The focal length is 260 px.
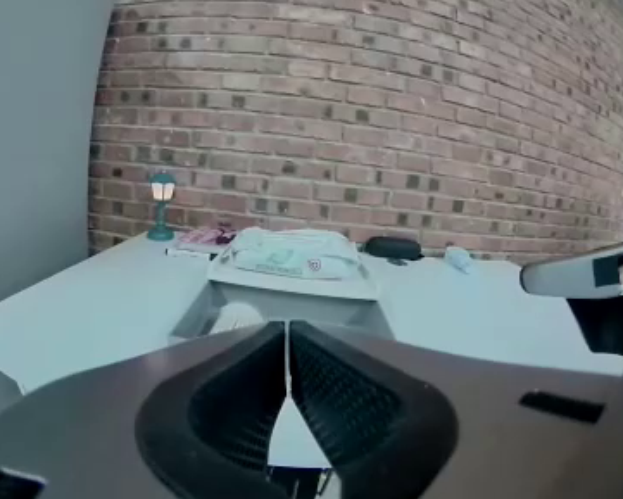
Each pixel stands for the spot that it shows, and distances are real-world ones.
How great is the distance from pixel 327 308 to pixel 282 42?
27.81 inches

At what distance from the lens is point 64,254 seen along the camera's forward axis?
541 mm

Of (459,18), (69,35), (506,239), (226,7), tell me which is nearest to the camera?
(69,35)

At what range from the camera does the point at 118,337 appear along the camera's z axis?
0.934 feet

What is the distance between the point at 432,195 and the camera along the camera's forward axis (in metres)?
0.78

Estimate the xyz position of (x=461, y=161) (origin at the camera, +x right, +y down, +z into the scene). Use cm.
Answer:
(49.2, -26.7, 75.8)

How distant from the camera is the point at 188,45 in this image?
557 millimetres

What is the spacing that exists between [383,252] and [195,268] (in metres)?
0.51

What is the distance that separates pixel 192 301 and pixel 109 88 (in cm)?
77.6

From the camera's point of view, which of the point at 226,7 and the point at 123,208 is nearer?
the point at 226,7

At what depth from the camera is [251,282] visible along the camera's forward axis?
353 millimetres

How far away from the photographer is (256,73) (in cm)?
61.0

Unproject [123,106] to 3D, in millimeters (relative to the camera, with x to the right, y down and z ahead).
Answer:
(-569, -416, 588)

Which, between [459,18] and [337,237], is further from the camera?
[459,18]

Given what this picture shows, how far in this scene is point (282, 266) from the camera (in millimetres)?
360

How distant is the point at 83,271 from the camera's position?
397 mm

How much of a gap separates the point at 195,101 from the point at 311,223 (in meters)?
0.50

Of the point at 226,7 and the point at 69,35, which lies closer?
the point at 69,35

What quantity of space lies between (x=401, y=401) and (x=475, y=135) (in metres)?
0.94

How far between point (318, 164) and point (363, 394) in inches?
27.43

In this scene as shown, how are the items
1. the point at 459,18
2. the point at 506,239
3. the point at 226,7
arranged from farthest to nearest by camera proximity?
the point at 506,239 → the point at 459,18 → the point at 226,7

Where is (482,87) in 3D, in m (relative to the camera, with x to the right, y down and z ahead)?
(0.591, -0.512, 0.690)

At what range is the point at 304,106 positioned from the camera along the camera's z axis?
2.151ft
